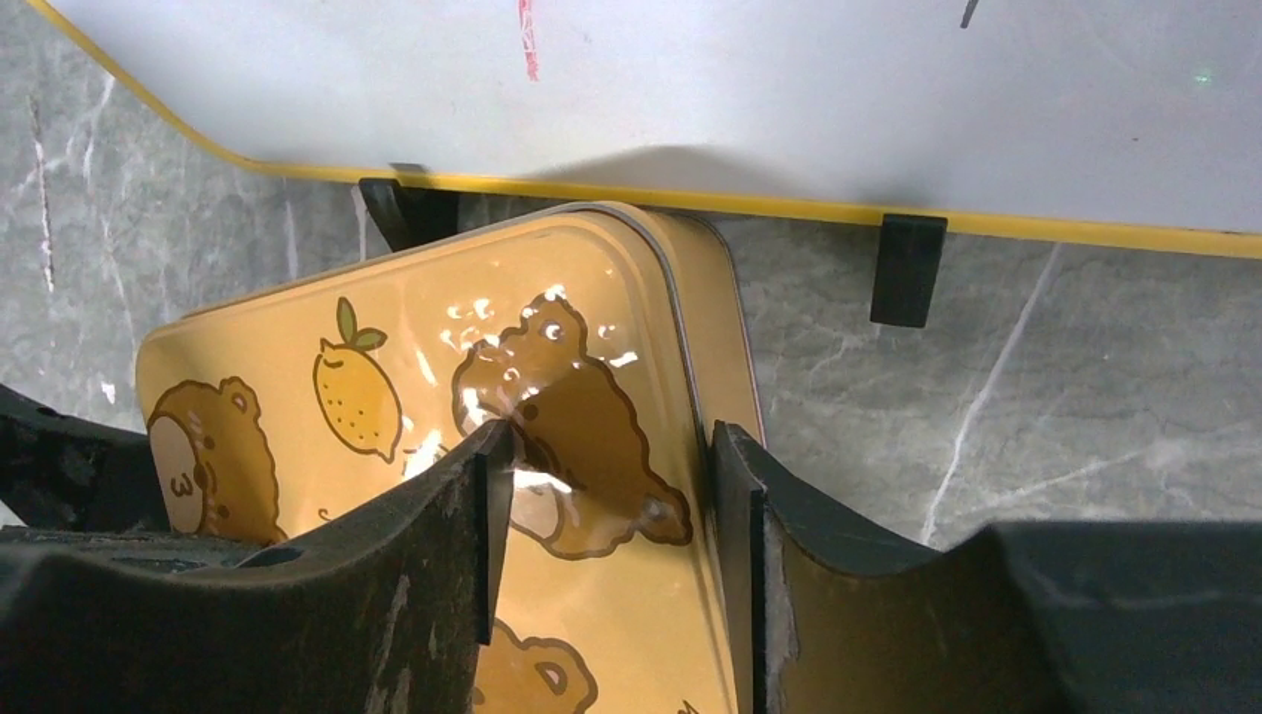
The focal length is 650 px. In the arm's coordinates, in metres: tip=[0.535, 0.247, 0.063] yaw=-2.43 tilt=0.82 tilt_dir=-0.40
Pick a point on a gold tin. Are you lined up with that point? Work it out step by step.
Gold tin: pixel (554, 323)
Where the gripper would land if it went straight down: (617, 435)
Offset right in the picture ~ -0.010 m
Offset up in the picture ~ 0.027 m
Picture right, in the arm's axes = (cos(yaw), sin(yaw)) = (cos(-2.43), sin(-2.43)) = (-0.757, -0.653)
Picture up, in the arm's axes = (-sin(yaw), cos(yaw)) = (0.653, -0.757)
Move = offset right * picture right + offset up * picture up = -0.010 * (-0.757, -0.653) + 0.027 * (0.653, -0.757) = (0.025, -0.014) m
Goal = tip + move = (0.535, 0.247) + (0.025, -0.014) = (0.560, 0.233) m
Distance to move = sqrt(0.025**2 + (-0.014)**2) = 0.029 m
Lined up (within 0.02 m)? 0.029 >= 0.02, so no
